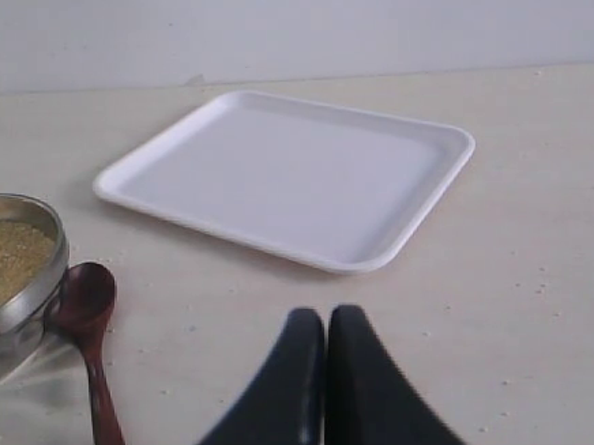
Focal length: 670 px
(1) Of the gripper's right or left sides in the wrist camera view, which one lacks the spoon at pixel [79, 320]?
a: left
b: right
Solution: b
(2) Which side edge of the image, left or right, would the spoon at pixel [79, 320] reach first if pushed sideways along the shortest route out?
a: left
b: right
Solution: a
